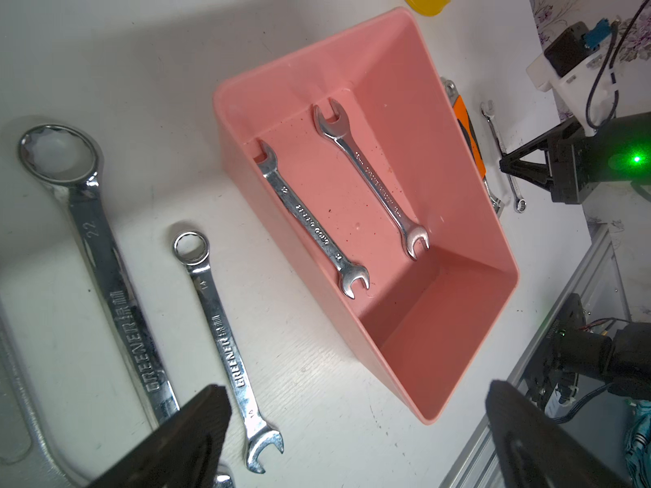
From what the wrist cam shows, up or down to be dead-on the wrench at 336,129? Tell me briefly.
Go up to aim at the wrench at 336,129.
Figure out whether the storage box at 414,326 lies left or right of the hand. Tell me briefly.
Right for the storage box at 414,326.
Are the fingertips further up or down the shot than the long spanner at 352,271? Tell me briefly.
In the shot, the fingertips appear further down.
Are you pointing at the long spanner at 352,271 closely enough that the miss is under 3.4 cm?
No.
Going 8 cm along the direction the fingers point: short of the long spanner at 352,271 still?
Yes.
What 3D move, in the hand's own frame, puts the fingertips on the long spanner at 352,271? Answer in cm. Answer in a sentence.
It's 1 cm to the left, 5 cm down and 15 cm forward.
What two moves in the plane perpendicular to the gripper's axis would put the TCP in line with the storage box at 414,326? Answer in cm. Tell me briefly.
Move 5 cm to the right and 11 cm down.
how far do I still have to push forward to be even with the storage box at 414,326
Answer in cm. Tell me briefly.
Around 15 cm to go.
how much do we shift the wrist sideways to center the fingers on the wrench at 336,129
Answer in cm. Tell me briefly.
Approximately 2 cm to the left.
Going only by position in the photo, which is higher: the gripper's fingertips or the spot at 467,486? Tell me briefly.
In the photo, the gripper's fingertips appear higher than the spot at 467,486.
